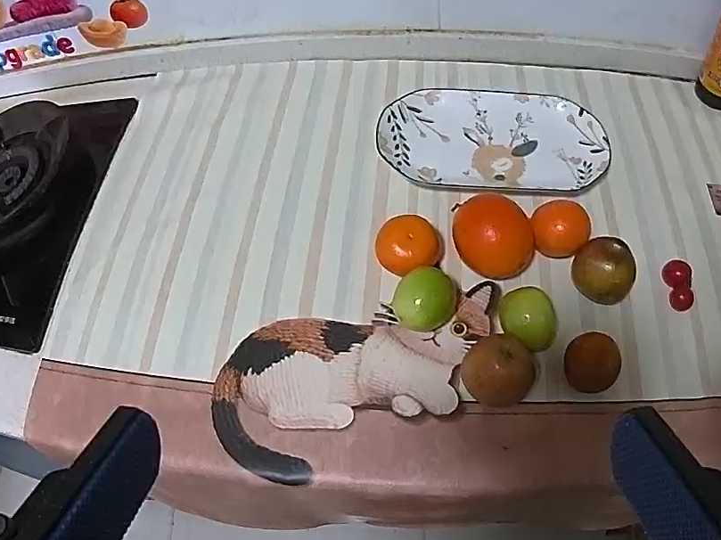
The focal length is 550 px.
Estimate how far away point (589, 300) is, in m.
0.531
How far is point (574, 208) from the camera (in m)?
0.532
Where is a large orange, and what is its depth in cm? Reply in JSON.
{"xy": [492, 233], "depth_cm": 51.1}
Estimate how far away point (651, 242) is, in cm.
56.4
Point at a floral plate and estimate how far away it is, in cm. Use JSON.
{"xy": [506, 140], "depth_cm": 64.2}
